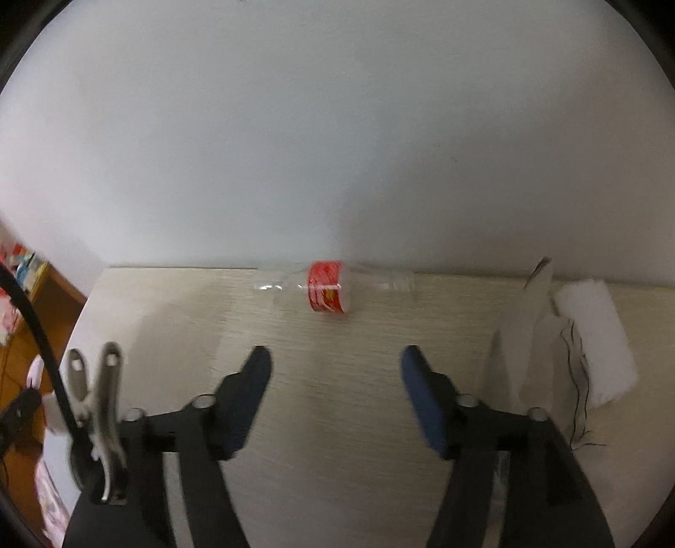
Input: the point at (135, 375) vs the point at (469, 402), which is further away
Answer in a sentence.
Output: My answer is the point at (135, 375).
Input: From the camera, how far is the point at (147, 344), in centimeters? Answer in a sentence.
Output: It's roughly 22.2cm from the lens.
Input: what depth is the point at (186, 392) at
(Unit: centimeters) Tell me briefly.
Output: Close to 19.1cm.
Input: Could you estimate how far the point at (437, 396) is from the camera, in centimeters? Tell me briefly.
Output: Roughly 7.7cm from the viewpoint.
Input: please estimate depth for the point at (404, 418)
(Unit: centimeters) Tell me briefly.
Output: Estimated at 15.8cm.
